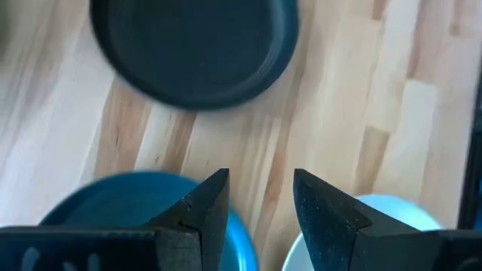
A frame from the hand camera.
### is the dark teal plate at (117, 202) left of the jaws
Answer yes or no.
Yes.

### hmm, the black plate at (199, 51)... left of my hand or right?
The answer is left.

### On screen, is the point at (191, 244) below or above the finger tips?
The point at (191, 244) appears below the finger tips in the image.

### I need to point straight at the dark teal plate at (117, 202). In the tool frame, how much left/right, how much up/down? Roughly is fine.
It's 12 centimetres to the left and 8 centimetres down.

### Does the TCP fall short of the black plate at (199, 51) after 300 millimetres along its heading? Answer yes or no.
No.

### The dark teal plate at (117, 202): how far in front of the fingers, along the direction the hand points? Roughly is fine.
Roughly 9 centimetres.

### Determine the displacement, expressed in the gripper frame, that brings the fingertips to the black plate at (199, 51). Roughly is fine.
The fingertips will meet the black plate at (199, 51) after a gripper-frame move of 5 centimetres to the left, 5 centimetres up and 17 centimetres forward.

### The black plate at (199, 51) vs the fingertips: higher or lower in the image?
In the image, the black plate at (199, 51) appears higher than the fingertips.

